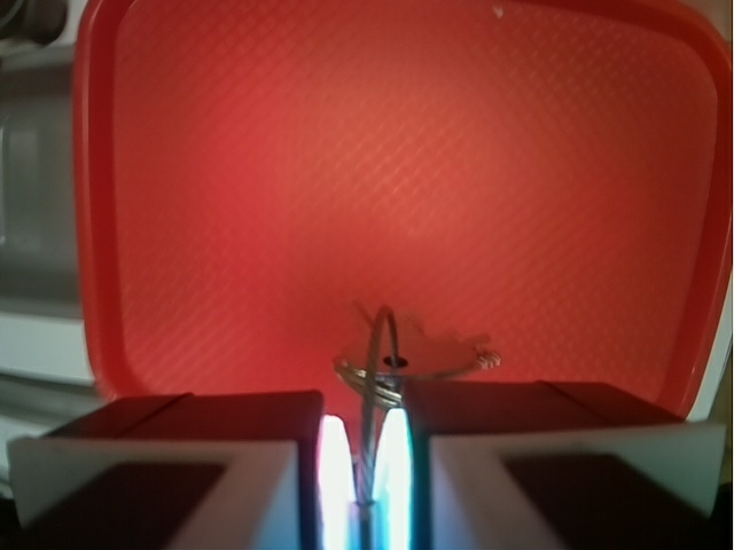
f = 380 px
**Question:** Report the depth value at point column 630, row 300. A rough figure will do.
**Answer:** It's 25cm away.

**Question:** For this image, determine the depth of point column 391, row 295. A rough figure will do.
**Answer:** Approximately 25cm.

**Question:** Tell me the distance from the camera to point column 33, row 266. A rough figure will do.
**Answer:** 25cm from the camera.

**Question:** What depth does the camera see point column 264, row 110 at? A rough figure will do.
**Answer:** Point column 264, row 110 sits about 22cm away.

**Question:** What distance separates point column 171, row 337 from the camera? A rough figure will do.
**Answer:** Approximately 25cm.

**Question:** Camera distance of point column 241, row 136? A rough figure will do.
**Answer:** Roughly 23cm from the viewpoint.

**Question:** distance from camera to point column 405, row 116? A rough figure will do.
**Answer:** It's roughly 23cm from the lens.

**Question:** Point column 241, row 136 is how far from point column 33, row 266? A rough figure will do.
**Answer:** ~18cm

